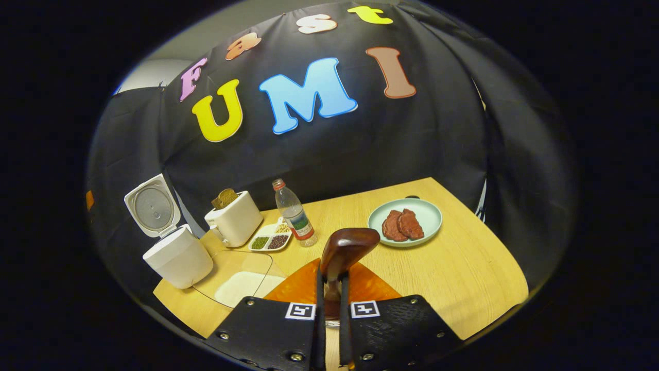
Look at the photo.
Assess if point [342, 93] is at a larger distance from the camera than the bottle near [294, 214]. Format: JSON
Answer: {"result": true}
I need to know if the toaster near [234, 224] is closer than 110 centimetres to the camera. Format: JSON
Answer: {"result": true}
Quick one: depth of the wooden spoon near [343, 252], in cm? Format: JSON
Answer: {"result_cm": 8.4}
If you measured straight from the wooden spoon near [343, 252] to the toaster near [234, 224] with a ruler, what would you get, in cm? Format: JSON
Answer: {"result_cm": 55.9}
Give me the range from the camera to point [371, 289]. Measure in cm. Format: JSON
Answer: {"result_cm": 8.5}
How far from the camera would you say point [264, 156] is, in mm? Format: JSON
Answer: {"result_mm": 666}
